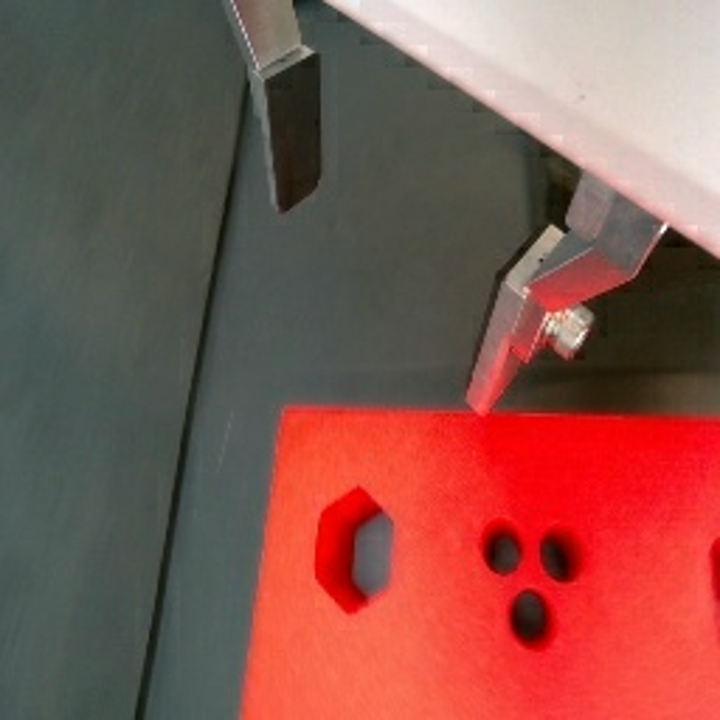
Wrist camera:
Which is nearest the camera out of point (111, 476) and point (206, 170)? point (111, 476)
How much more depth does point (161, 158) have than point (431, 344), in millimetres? around 52 mm
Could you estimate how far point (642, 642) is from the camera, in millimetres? around 141 mm
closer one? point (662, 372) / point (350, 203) point (662, 372)
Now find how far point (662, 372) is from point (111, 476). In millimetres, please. around 289 mm
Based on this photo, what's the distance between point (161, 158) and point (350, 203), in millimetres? around 131 mm
